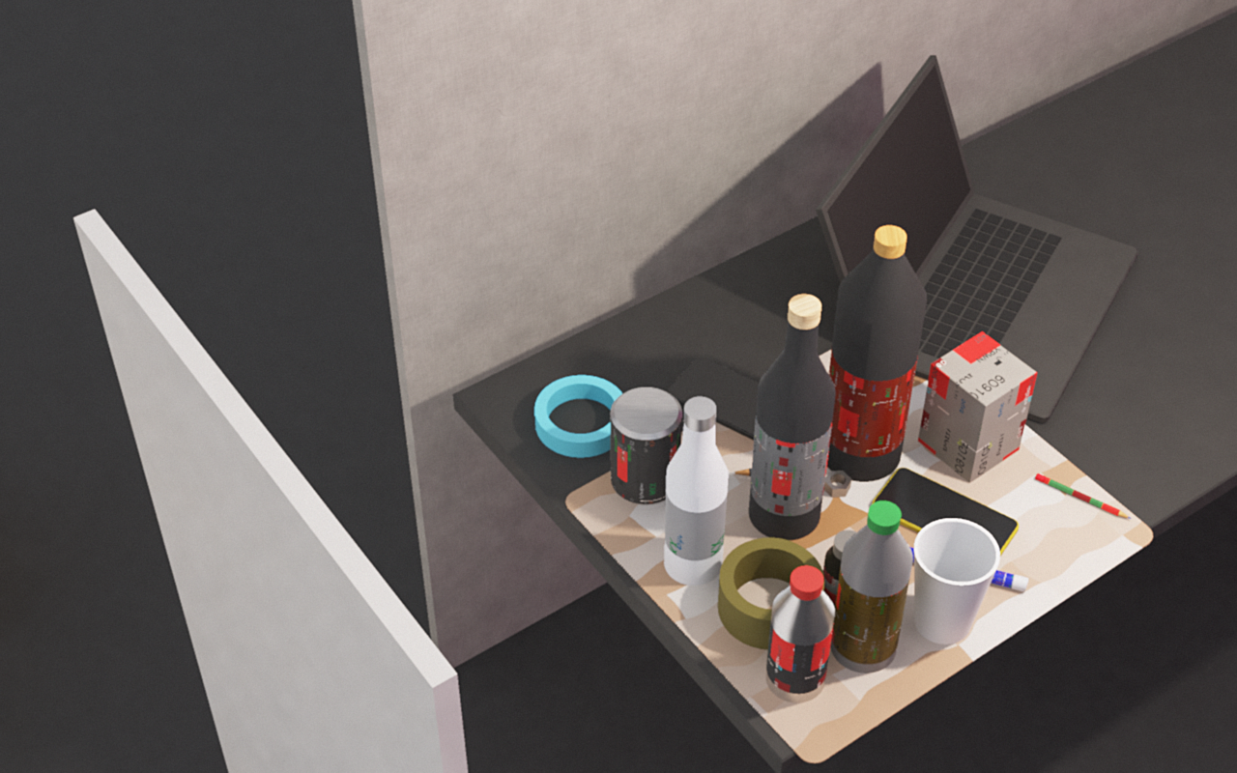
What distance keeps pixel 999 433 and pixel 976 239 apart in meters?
0.361

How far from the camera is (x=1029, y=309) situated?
2.142 metres

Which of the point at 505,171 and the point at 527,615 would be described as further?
the point at 527,615

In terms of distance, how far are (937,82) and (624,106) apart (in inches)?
15.26

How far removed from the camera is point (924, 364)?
207.9 cm

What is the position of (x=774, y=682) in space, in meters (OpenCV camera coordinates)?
(0.150, 0.284, 1.772)

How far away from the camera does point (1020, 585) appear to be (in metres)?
1.863

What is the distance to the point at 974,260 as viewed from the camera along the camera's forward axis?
2.199 meters

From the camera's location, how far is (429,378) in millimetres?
2175

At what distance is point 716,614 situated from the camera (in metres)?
1.852

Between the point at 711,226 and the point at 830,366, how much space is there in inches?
18.34

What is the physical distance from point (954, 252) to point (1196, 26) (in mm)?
784

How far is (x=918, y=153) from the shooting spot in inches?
85.08

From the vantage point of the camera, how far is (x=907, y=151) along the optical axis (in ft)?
7.019

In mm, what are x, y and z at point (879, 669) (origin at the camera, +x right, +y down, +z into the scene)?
(255, 276, 1802)

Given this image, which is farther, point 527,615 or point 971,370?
point 527,615

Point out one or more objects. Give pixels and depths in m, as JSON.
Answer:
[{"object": "pencil", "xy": [1080, 496], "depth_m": 1.952}]
